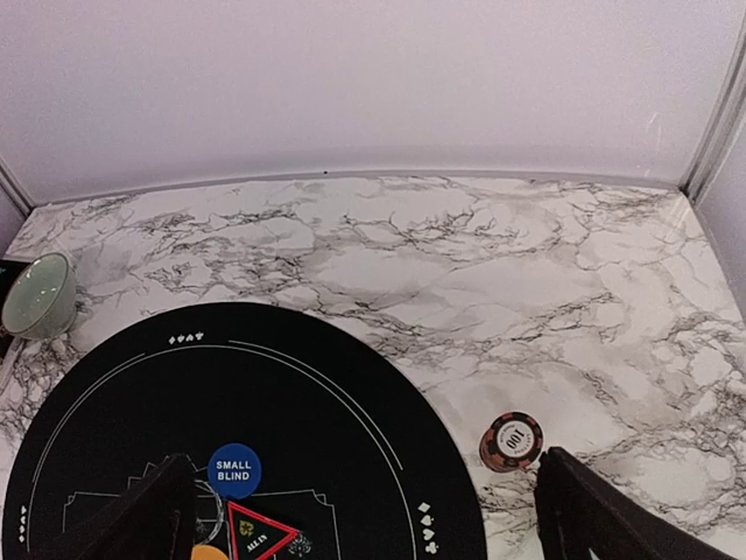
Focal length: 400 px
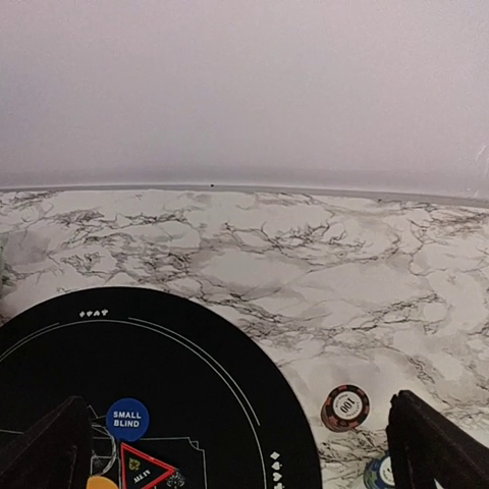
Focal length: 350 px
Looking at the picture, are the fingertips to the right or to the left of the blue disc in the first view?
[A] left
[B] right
B
